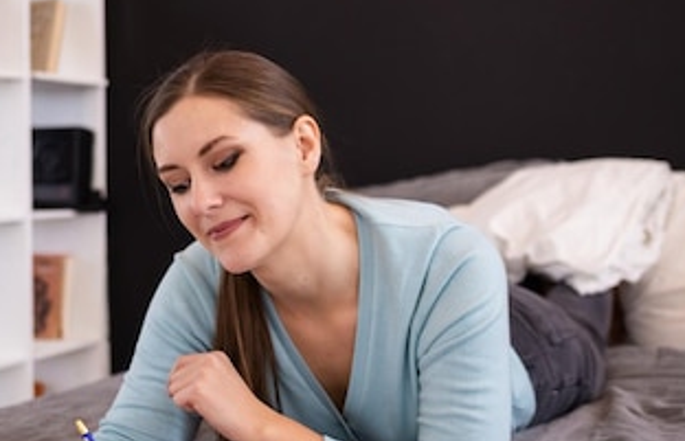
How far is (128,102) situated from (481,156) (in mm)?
1150

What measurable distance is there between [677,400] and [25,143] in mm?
2077

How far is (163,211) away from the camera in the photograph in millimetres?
4084

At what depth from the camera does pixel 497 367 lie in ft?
5.44

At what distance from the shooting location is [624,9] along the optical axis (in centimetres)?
353

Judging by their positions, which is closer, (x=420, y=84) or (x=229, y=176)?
(x=229, y=176)

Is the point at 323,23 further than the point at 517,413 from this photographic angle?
Yes

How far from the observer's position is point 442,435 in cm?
162

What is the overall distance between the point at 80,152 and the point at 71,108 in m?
0.22

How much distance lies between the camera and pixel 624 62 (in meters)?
3.54

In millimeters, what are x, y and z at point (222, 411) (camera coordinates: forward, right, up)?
(1589, -144, -229)

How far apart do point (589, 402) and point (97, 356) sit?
84.0 inches

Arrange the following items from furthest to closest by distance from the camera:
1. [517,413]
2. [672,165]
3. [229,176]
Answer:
[672,165]
[517,413]
[229,176]

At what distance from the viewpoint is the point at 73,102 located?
408 centimetres

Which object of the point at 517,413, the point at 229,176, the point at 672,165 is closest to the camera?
the point at 229,176

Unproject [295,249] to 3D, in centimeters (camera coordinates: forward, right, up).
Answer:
(171, -6, -4)

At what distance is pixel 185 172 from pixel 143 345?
0.31 m

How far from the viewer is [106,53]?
4.13 m

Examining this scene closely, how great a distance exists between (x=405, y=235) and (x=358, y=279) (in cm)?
8

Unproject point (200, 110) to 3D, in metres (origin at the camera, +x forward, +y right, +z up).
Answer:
(1.62, -0.17, 0.13)

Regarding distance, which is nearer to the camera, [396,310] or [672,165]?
[396,310]

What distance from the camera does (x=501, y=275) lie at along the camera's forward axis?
176 cm

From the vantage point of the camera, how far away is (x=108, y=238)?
165 inches
